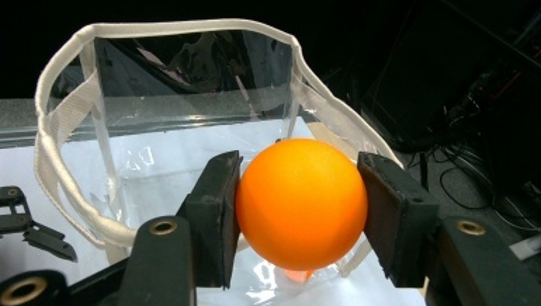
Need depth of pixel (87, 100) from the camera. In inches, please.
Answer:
9.8 in
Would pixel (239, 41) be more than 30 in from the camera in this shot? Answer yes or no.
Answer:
no
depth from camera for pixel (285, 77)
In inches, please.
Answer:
14.3 in
